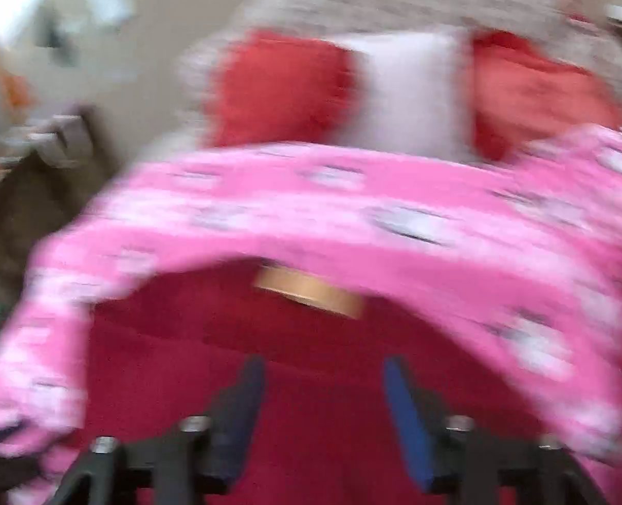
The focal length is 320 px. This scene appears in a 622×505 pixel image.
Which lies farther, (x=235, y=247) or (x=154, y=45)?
(x=154, y=45)

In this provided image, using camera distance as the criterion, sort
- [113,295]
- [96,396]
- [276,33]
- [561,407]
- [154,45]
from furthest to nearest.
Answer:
[154,45] > [276,33] > [113,295] > [96,396] > [561,407]

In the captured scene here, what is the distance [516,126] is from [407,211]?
0.48m

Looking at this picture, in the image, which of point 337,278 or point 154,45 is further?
point 154,45

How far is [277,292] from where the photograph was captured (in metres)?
0.20

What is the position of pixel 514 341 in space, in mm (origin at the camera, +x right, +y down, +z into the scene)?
(126, 53, 162)

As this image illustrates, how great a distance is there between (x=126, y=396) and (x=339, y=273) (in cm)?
19.7

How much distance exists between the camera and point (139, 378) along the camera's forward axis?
0.21 m

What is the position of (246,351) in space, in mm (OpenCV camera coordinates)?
(-41, 62, 190)

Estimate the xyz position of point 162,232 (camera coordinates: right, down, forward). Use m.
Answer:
(-0.163, -0.025, 0.323)

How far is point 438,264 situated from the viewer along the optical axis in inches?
7.77

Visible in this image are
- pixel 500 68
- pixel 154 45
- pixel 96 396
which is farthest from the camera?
pixel 154 45

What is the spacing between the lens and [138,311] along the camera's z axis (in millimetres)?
245

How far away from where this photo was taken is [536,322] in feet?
0.53

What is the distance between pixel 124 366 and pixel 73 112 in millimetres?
1744

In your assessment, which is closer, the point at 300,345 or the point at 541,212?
the point at 300,345

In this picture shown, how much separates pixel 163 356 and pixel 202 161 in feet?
0.97

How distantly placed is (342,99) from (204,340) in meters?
0.50

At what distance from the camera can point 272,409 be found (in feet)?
0.55

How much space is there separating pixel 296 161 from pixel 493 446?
335 mm

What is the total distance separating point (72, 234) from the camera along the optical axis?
410 mm

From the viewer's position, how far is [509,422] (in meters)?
0.13

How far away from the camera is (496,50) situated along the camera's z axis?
522mm
